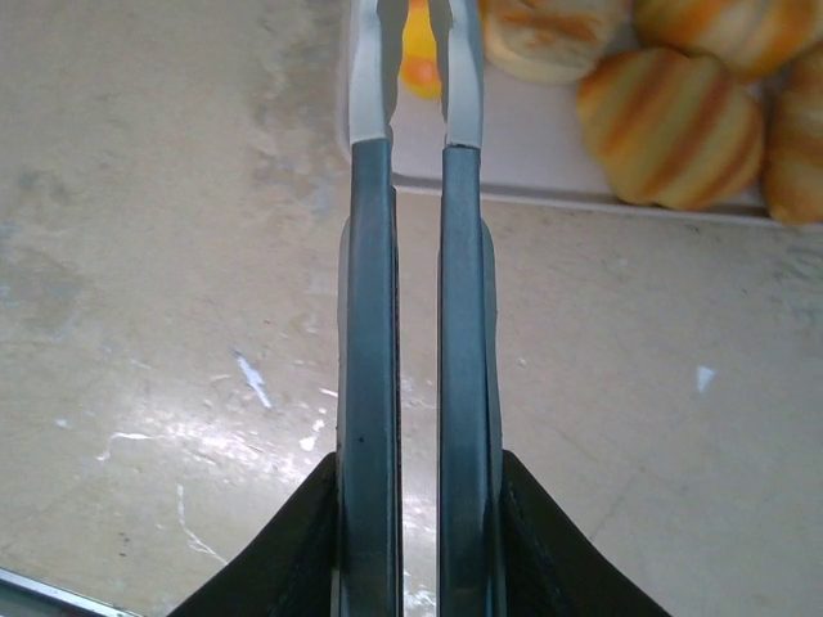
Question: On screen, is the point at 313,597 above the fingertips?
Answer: No.

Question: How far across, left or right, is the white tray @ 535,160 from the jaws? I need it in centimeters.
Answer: Right by 6.0 centimeters.

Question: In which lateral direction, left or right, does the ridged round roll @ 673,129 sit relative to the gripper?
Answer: Right.

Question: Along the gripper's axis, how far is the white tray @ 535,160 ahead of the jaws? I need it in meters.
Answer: 0.196 meters.

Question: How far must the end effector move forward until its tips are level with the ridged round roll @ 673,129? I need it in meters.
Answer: 0.155 meters.

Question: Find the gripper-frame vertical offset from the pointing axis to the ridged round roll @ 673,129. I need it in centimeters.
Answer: Up by 4.1 centimeters.

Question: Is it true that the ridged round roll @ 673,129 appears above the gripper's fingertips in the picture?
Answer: Yes.

